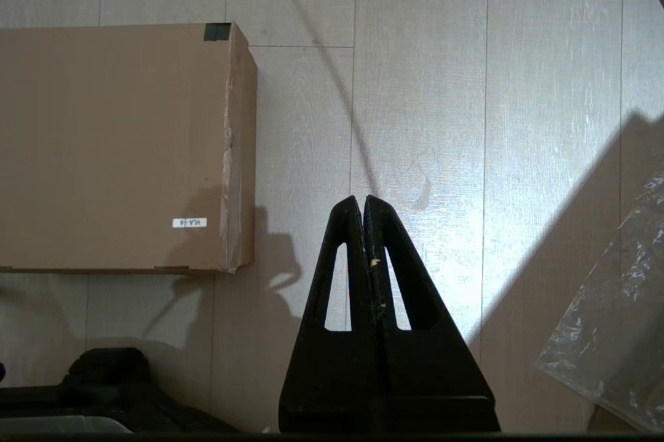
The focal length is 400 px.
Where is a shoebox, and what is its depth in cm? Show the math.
Location: (96, 148)
Edge pixels: (99, 273), (100, 27)
Apparent size = sqrt((100 - 99)**2 + (273 - 27)**2) = 246 px
Actual size ~ 30.7 cm
Distance = focal length * actual size / apparent size = 400 * 30.7 / 246 = 49.9 cm
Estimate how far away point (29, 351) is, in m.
0.627
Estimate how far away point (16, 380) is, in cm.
62.6
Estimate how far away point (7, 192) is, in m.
0.475
